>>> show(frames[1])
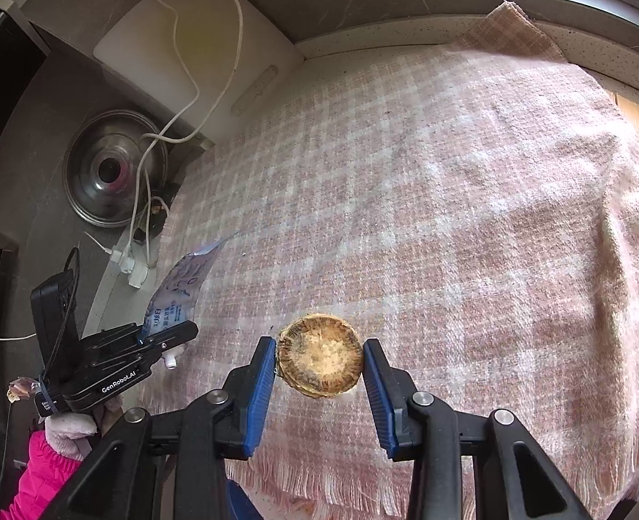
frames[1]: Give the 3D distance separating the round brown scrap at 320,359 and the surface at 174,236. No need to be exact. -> Approximately 0.43 metres.
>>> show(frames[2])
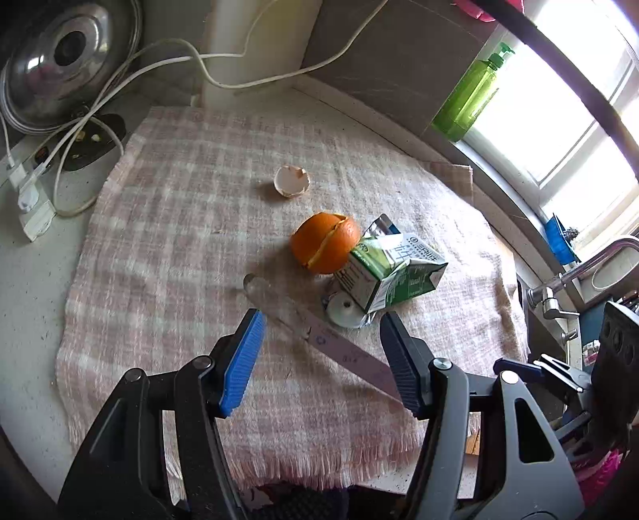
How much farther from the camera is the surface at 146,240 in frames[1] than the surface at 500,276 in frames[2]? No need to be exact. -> 0.21 metres.
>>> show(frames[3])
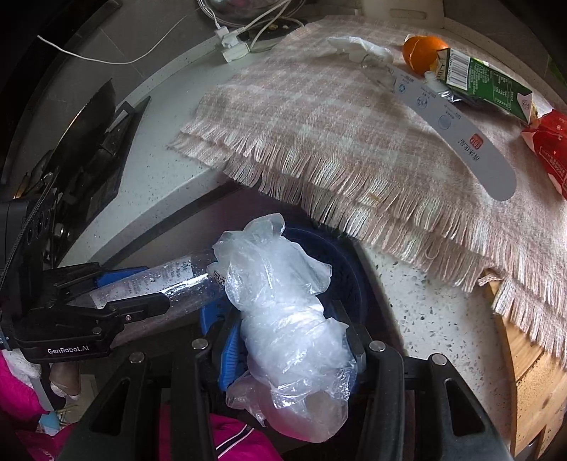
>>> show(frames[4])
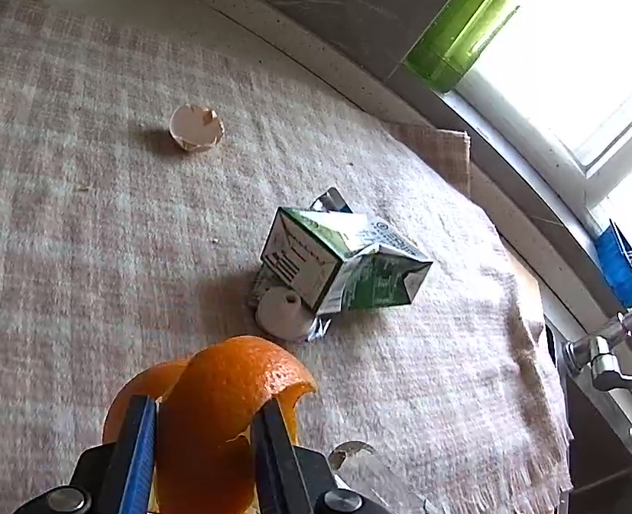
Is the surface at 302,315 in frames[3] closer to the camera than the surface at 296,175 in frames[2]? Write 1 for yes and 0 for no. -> 1
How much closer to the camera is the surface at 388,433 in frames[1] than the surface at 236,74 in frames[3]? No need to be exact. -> 0.19 metres.
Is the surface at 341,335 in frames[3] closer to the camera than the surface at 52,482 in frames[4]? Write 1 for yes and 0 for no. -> 1
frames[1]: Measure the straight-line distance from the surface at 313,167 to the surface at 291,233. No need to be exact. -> Approximately 0.08 metres.
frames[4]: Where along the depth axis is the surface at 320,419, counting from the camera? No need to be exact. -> Approximately 0.27 metres.
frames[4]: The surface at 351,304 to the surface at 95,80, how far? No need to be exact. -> Approximately 0.27 metres.
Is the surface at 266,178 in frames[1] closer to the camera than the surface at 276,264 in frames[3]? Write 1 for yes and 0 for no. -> 0
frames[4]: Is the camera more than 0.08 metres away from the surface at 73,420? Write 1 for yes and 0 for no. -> 1
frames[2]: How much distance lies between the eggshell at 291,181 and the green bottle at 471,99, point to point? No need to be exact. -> Approximately 0.47 metres.
